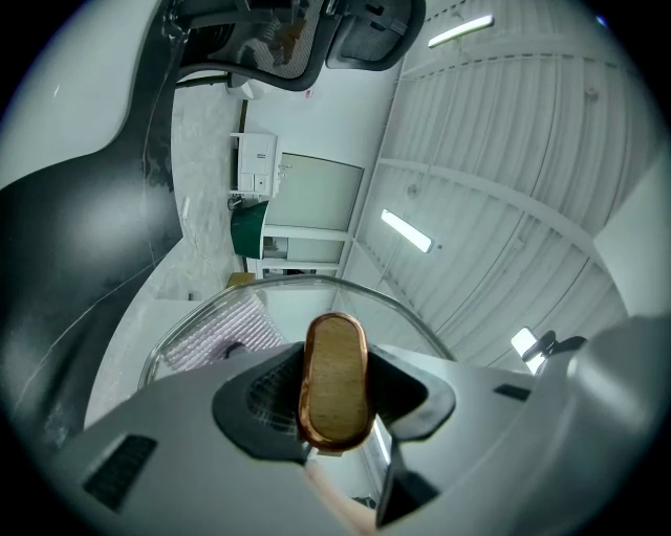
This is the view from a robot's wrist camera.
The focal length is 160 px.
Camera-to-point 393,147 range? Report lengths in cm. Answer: 264 centimeters
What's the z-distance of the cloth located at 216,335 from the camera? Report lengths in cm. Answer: 13 centimeters
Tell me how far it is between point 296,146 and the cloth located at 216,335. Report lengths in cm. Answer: 335 centimeters
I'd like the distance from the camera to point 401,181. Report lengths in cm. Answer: 254 centimeters
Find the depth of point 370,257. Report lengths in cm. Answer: 333 centimeters
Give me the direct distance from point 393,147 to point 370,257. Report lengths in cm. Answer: 236 centimeters
